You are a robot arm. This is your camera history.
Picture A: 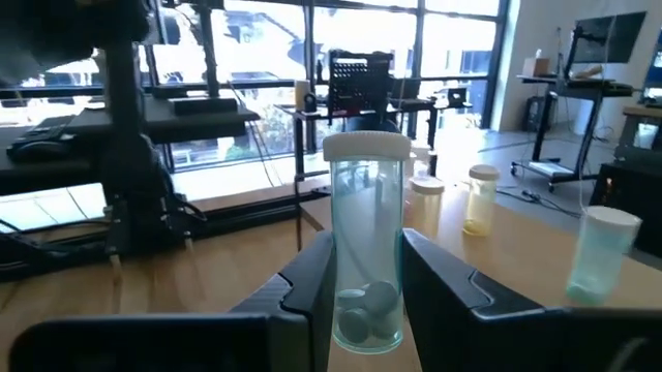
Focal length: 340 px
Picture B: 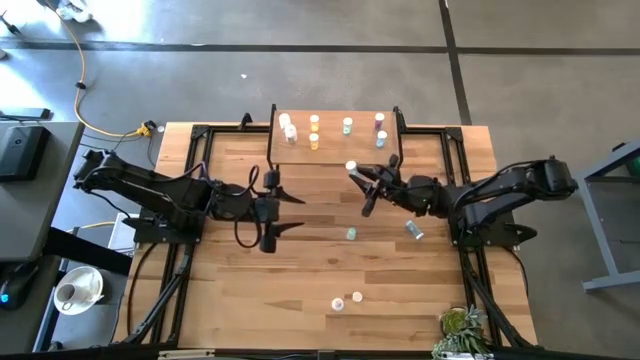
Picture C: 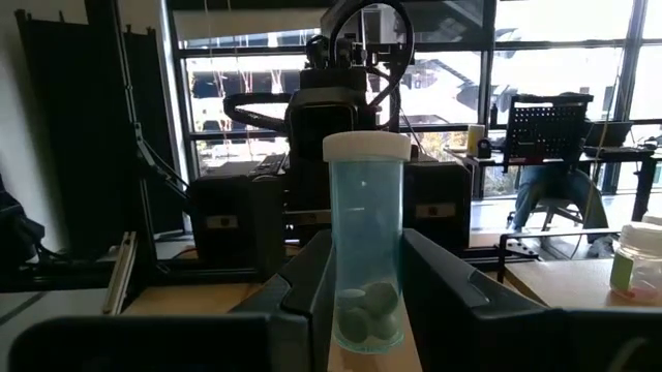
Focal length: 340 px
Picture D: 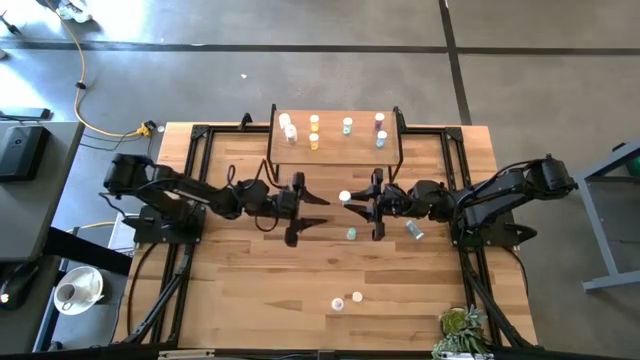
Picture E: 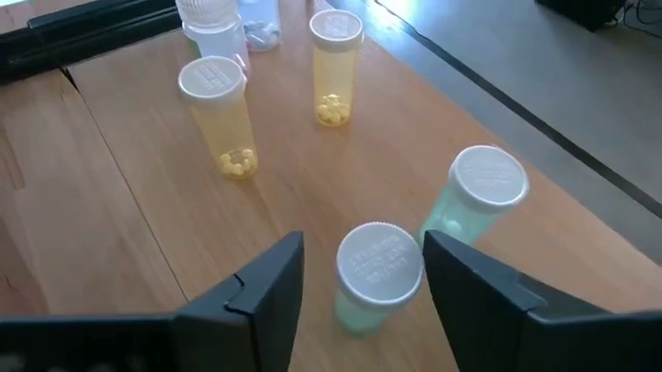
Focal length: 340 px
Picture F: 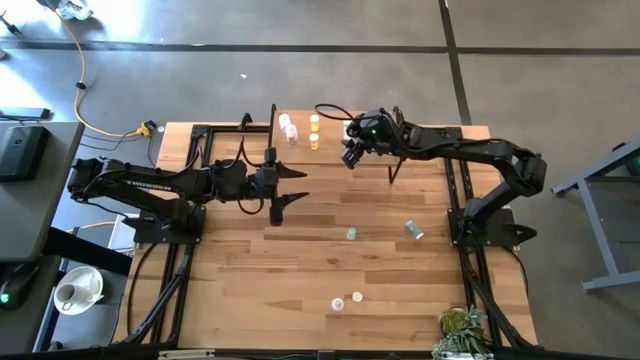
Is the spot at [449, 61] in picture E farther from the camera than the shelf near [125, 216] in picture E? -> yes
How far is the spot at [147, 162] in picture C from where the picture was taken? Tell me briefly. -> Looks like 0.562 m.
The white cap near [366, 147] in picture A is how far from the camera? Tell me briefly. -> About 0.094 m.
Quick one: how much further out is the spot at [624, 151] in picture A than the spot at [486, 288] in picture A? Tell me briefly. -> by 2.480 m
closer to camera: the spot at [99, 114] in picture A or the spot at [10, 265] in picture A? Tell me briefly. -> It's the spot at [10, 265] in picture A.
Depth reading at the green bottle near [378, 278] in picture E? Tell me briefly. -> Around 0.095 m.
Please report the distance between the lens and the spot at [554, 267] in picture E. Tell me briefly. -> It's about 0.175 m away.
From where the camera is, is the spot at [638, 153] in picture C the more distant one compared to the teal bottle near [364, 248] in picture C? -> yes
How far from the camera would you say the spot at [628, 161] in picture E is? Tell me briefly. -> Estimated at 1.574 m.
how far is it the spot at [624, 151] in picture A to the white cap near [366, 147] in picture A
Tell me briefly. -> 3.299 m or so.
